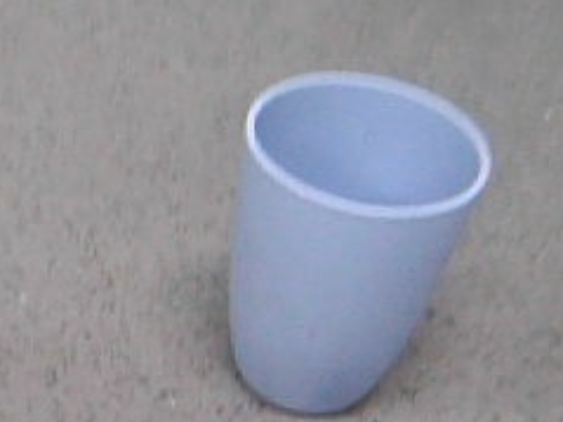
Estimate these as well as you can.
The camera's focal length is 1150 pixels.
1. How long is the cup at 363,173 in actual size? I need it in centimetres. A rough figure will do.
approx. 12 cm
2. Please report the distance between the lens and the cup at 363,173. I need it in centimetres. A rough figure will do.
approx. 42 cm
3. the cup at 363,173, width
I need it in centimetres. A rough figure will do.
approx. 7 cm
